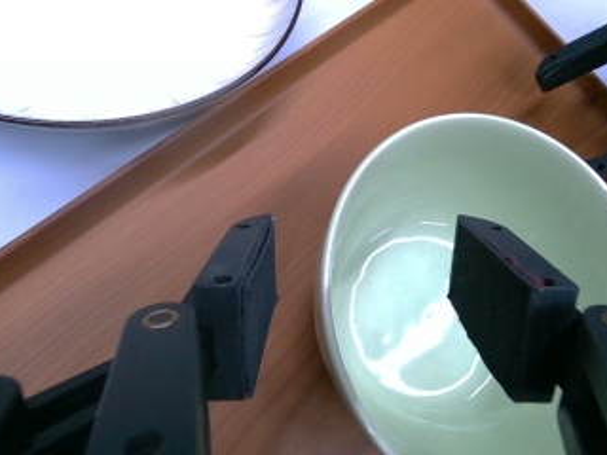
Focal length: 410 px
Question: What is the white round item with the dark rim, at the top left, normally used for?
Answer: Serving or holding food

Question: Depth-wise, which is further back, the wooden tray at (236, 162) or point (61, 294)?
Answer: The wooden tray at (236, 162), by depth.

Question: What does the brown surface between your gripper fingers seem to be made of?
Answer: Wood, or a wood-grain material

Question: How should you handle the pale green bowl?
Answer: Grip it gently by the rim and keep it level, since it looks glossy and could chip or slip.

